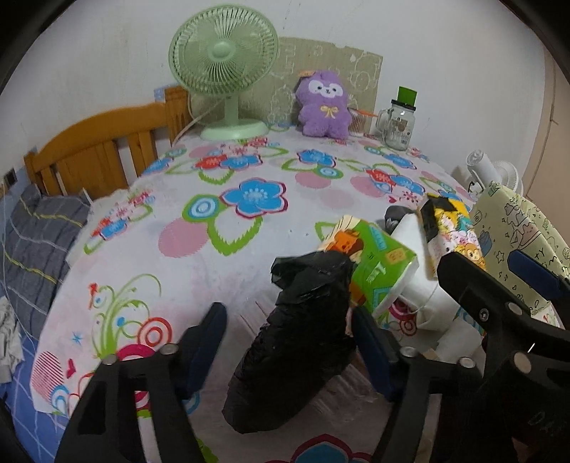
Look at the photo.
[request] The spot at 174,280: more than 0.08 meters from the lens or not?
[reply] Yes.
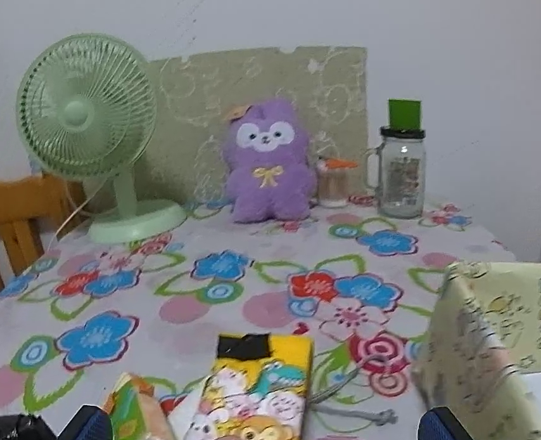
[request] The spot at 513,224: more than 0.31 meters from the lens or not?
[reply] Yes.
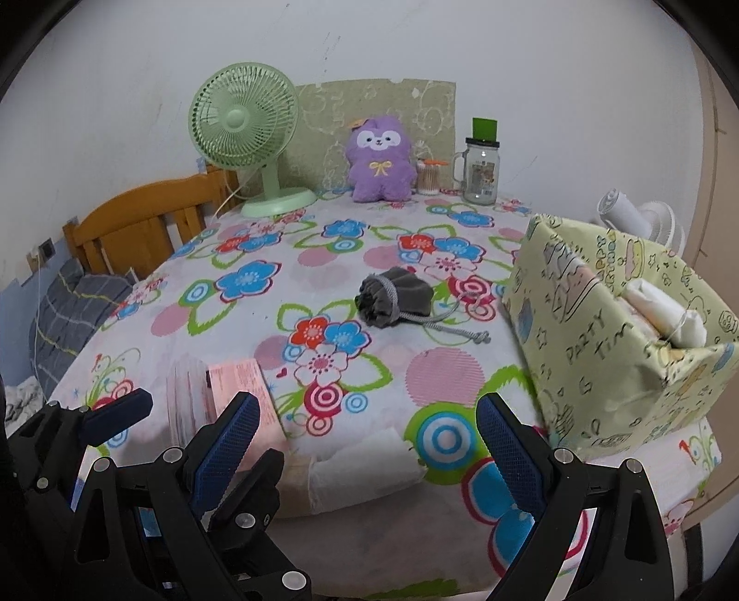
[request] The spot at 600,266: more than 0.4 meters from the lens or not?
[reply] No.
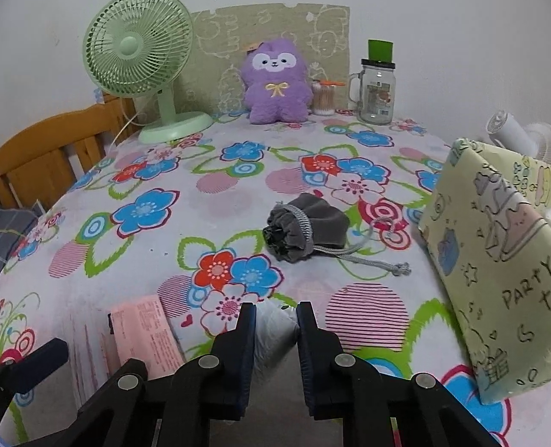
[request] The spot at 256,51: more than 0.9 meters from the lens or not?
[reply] No.
